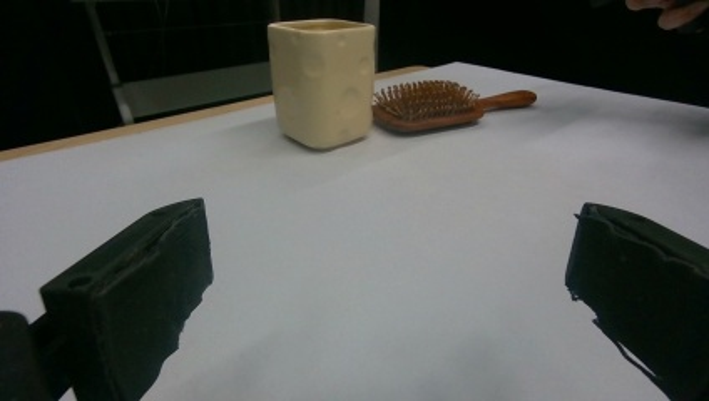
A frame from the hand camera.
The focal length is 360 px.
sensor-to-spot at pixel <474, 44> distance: 1389 millimetres
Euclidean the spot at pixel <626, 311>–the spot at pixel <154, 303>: 93 millimetres
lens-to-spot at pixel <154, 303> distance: 67 millimetres
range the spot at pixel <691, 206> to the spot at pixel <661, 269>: 300 millimetres
